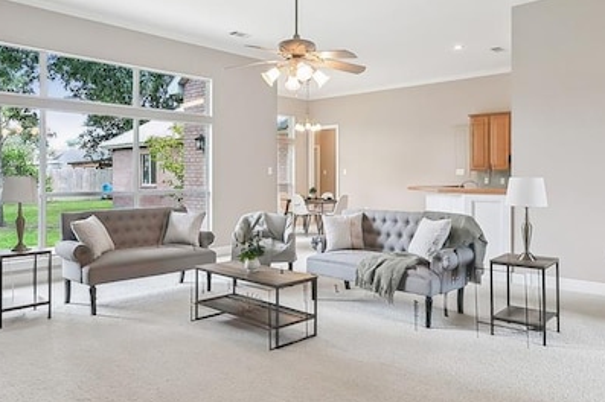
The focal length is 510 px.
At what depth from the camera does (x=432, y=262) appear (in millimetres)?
4220

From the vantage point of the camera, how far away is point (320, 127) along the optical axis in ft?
38.4

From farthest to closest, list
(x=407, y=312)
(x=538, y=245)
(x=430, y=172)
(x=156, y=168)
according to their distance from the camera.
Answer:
(x=430, y=172) → (x=156, y=168) → (x=538, y=245) → (x=407, y=312)

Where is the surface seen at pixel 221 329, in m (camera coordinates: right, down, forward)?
(-0.65, 1.03, 4.11)

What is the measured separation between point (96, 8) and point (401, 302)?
474cm

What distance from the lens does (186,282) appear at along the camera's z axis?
574 cm

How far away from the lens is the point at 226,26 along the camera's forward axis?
6506 mm

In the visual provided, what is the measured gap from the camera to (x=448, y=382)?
3127 mm

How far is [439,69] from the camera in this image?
29.7 feet

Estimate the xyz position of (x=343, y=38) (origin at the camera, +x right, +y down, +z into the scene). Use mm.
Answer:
(578, -2312, 7121)

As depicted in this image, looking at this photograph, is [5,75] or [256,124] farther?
[256,124]

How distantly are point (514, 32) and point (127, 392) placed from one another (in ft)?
17.4

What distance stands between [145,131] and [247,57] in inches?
83.0

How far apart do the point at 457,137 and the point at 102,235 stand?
702 centimetres

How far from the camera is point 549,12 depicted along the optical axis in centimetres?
548

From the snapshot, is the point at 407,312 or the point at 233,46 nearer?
the point at 407,312

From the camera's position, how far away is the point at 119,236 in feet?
17.4

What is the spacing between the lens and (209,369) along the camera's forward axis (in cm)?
329

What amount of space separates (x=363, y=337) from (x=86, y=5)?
4.75 m

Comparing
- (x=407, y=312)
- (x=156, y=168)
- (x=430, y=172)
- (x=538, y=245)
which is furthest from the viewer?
(x=430, y=172)

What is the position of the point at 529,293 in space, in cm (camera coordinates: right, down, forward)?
(232, 94, 535)

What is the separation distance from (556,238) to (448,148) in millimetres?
4488

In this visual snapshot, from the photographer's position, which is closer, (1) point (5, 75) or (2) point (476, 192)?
(1) point (5, 75)
